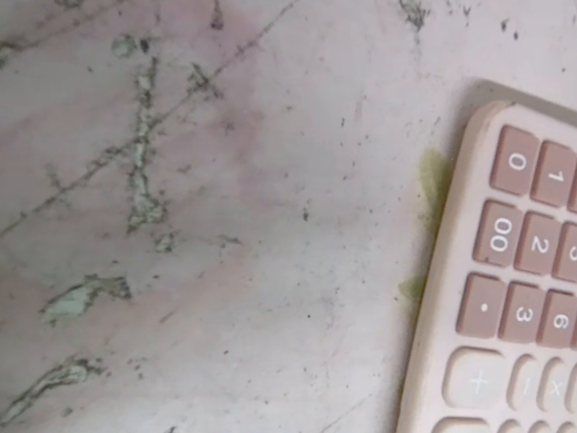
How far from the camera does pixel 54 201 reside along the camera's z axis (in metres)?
0.116

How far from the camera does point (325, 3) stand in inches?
5.41

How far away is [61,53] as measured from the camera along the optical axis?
113mm

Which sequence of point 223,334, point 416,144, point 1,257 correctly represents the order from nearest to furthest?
point 1,257 → point 223,334 → point 416,144

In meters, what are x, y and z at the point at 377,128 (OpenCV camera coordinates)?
(0.026, -0.023, 0.150)

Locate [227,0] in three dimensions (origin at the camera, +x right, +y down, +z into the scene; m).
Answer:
(-0.013, -0.046, 0.126)

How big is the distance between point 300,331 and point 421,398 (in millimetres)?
47

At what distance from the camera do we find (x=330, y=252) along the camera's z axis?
0.490ft

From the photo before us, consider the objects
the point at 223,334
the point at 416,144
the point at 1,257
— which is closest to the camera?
the point at 1,257

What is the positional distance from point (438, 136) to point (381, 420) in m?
0.087

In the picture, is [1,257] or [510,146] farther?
[510,146]

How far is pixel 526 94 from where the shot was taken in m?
0.178

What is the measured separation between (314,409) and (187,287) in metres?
0.054

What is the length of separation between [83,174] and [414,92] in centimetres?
9.2

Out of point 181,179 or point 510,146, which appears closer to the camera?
point 181,179

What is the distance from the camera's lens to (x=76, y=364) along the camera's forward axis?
122mm

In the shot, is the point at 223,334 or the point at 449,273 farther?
the point at 449,273

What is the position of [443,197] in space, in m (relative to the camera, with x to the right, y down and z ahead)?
(0.051, -0.006, 0.168)

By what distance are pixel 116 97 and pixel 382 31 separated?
2.86 inches

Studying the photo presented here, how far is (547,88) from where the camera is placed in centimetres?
18.2

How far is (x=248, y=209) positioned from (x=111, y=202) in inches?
1.25

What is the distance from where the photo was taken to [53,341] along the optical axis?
4.71 inches

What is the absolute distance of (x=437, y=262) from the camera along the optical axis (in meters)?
0.161
